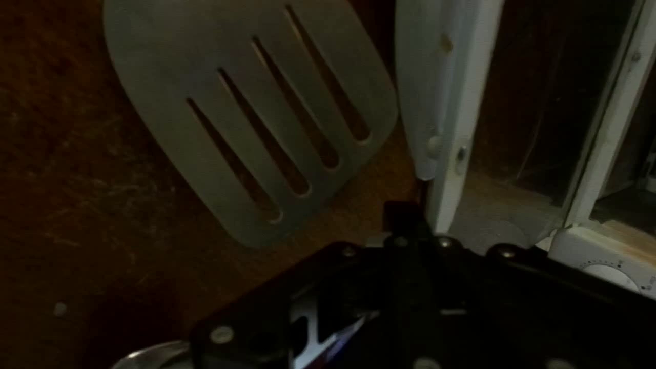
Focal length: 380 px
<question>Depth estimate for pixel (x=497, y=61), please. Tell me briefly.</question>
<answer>From where the picture was taken, pixel (x=497, y=61) is about 0.198 m away.</answer>
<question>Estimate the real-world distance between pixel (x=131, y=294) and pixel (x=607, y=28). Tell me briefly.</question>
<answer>The straight-line distance between pixel (x=131, y=294) and pixel (x=607, y=28) is 0.310 m.</answer>
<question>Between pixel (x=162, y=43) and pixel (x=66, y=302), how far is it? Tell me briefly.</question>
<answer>Pixel (x=162, y=43) lies at a distance from pixel (x=66, y=302) of about 0.088 m.</answer>
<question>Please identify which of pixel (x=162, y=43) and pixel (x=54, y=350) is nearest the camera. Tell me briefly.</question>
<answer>Comparing how far pixel (x=162, y=43) and pixel (x=54, y=350) are from the camera, the nearer is pixel (x=162, y=43).</answer>
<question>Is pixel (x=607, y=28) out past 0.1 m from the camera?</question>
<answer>Yes.</answer>
